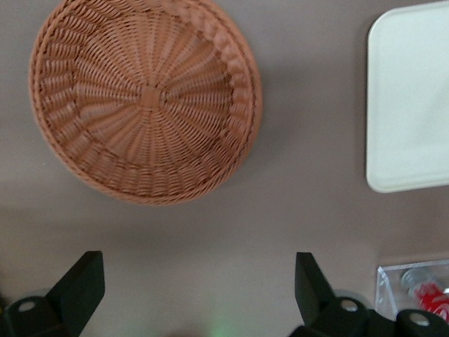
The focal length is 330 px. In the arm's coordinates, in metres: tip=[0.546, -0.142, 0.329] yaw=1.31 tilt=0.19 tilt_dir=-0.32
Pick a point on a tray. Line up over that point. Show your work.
Tray: at (418, 115)
Going straight down, the gripper lands at: (218, 111)
Gap right in the image: about 0.291 m
Gap up in the image: about -0.012 m
Image right, in the arm's axes = (cos(yaw), sin(yaw)) = (cos(1.31), sin(1.31)) = (0.258, 0.966)
Image up, in the arm's axes = (-sin(yaw), cos(yaw)) = (-0.966, 0.258)
Move = gap right * image right + gap up * image up = 0.291 * (0.258, 0.966) + (-0.012) * (-0.966, 0.258) = (0.087, 0.278) m
Goal = tip + move = (0.546, -0.142) + (0.087, 0.278) = (0.633, 0.136) m
Length of the move = sqrt(0.087^2 + 0.278^2) = 0.291 m
Lined up before the move (within 0.02 m)? 0.291 >= 0.02, so no
